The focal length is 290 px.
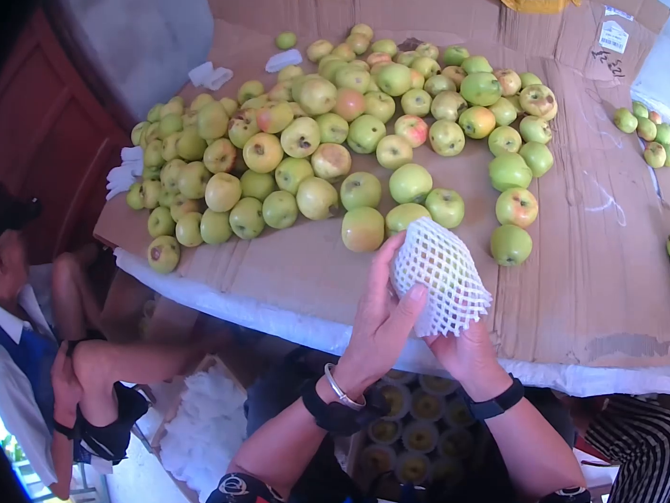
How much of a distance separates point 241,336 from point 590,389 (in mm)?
835

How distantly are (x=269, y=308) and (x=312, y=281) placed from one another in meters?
0.075

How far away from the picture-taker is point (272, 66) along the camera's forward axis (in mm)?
642

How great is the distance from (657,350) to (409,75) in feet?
2.200

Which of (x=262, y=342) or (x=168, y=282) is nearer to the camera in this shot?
(x=168, y=282)

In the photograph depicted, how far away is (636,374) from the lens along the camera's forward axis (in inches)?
9.32

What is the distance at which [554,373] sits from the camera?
29.1 centimetres

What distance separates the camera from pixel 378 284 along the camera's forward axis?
26.1cm

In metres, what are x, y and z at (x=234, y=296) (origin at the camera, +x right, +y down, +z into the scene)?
(-0.160, 0.067, 0.437)

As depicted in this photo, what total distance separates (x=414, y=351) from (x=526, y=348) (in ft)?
0.512

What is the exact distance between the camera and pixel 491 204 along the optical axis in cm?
40.7

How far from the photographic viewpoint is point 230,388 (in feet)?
1.871

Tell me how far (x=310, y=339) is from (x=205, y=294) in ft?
0.639

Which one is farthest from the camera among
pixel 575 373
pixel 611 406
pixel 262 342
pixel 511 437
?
pixel 262 342

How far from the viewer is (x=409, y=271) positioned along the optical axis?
24.8cm

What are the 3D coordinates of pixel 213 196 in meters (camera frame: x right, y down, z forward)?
(-0.185, -0.080, 0.405)

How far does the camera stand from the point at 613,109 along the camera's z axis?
40.7 centimetres

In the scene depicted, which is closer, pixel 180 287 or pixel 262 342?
pixel 180 287

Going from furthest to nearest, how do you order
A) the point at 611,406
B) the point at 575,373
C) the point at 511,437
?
the point at 611,406
the point at 575,373
the point at 511,437

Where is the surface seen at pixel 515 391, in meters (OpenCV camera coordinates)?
(0.184, 0.152, 0.240)

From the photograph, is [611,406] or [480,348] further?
[611,406]

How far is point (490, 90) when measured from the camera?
1.213 feet

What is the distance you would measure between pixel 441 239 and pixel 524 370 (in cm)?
24.0
